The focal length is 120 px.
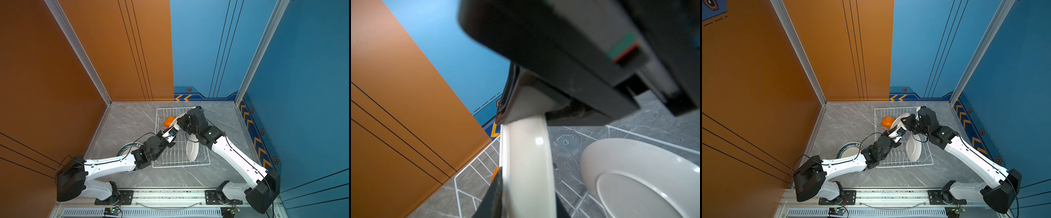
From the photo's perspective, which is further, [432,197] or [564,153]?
[432,197]

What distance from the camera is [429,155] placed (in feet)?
1.651

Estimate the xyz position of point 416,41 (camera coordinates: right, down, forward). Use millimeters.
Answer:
(-354, -208, 412)

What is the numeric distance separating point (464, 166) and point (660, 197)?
618 millimetres

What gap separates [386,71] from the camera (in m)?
0.391

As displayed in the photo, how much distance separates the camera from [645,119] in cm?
34.3

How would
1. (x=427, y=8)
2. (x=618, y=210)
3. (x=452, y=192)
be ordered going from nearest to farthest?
(x=618, y=210), (x=427, y=8), (x=452, y=192)

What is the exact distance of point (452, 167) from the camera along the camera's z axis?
56.1 cm

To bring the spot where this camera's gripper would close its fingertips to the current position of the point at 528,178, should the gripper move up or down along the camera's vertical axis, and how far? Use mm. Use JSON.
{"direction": "up", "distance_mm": 19}

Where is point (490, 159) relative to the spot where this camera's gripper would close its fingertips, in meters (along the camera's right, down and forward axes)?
(-0.126, 0.151, 0.413)

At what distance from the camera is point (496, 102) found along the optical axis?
23.65 inches

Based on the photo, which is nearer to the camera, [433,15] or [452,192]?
[433,15]

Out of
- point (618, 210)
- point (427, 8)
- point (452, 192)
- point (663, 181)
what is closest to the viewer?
point (663, 181)

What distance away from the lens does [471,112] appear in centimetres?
55.3

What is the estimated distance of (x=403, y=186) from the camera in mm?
480

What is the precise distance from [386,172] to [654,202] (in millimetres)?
724

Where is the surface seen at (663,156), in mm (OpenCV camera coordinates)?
(160, 52, 138)

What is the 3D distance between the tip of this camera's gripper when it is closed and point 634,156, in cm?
15.8

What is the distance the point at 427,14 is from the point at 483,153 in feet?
1.741

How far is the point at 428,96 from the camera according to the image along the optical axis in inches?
18.11

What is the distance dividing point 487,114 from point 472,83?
0.484ft

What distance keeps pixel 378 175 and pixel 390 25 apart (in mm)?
480

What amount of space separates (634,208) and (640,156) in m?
0.076

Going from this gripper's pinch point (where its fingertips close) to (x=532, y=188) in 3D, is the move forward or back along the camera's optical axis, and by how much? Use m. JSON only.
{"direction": "back", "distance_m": 0.037}

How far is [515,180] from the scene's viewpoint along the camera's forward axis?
64 mm

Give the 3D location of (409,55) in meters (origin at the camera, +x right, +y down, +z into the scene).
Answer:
(-0.375, -0.162, 0.411)

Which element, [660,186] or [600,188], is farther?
[600,188]
